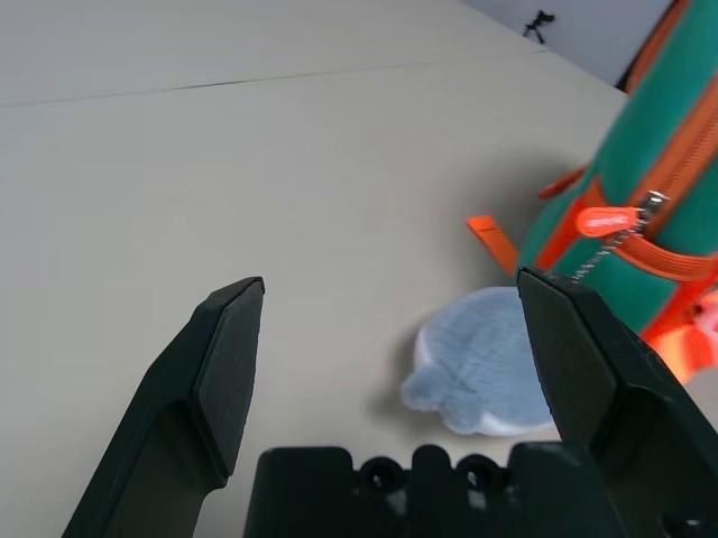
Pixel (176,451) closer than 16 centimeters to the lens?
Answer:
yes
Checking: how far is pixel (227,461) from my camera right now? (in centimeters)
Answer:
Looks like 8.6 centimeters.
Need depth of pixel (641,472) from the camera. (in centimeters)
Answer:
Roughly 7.4 centimeters from the viewpoint.
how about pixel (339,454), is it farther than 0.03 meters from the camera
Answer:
yes
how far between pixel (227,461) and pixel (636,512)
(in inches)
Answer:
Just about 2.9 inches.
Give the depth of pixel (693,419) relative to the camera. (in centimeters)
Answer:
6.7 centimeters or so.
